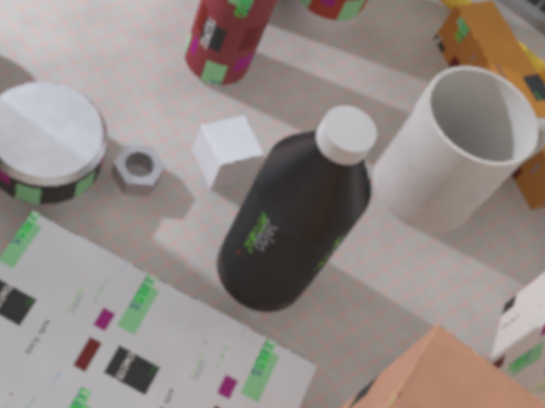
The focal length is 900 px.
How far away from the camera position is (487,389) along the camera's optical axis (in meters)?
0.427

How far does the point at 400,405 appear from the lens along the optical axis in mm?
411

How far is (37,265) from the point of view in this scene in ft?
1.886

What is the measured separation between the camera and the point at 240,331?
593mm

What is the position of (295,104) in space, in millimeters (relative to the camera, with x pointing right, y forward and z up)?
(18, 720, 80)

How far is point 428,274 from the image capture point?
676 millimetres

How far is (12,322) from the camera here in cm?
55.3

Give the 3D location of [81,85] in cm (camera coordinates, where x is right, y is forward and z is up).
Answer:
(-14.4, 67.3, 9.0)

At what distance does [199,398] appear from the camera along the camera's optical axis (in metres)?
0.564

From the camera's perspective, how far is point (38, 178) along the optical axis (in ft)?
1.924

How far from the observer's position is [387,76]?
76.2cm
